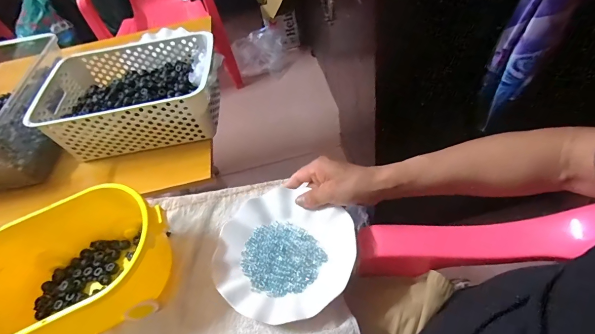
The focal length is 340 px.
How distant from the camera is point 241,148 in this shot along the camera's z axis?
1644mm

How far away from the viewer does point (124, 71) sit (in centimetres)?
71.7

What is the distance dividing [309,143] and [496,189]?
1.32 metres

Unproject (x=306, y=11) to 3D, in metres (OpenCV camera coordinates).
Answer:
(0.038, -0.641, 1.421)

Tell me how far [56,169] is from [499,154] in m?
0.74

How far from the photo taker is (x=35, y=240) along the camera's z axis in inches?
18.37

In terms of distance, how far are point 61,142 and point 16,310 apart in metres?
0.29

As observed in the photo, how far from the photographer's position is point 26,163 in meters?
0.60

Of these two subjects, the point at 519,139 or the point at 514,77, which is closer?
the point at 519,139

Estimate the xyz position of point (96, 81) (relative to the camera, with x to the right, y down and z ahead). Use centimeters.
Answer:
(-41.0, -17.4, 71.9)

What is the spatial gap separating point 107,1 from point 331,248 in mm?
1692

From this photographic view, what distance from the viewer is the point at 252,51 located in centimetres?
165.4

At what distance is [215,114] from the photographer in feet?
2.11

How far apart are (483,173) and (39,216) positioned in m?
0.57

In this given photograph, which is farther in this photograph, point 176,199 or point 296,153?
point 296,153

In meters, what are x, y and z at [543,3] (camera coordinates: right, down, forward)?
(0.323, -0.215, 0.440)

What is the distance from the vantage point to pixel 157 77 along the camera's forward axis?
0.67 m

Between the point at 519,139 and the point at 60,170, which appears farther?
the point at 60,170

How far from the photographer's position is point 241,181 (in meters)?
1.25

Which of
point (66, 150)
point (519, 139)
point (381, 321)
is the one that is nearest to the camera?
point (519, 139)

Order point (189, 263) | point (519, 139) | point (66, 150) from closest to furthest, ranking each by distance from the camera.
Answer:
point (519, 139) → point (189, 263) → point (66, 150)

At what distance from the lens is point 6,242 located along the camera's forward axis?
44.6 cm

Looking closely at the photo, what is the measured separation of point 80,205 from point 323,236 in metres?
0.33
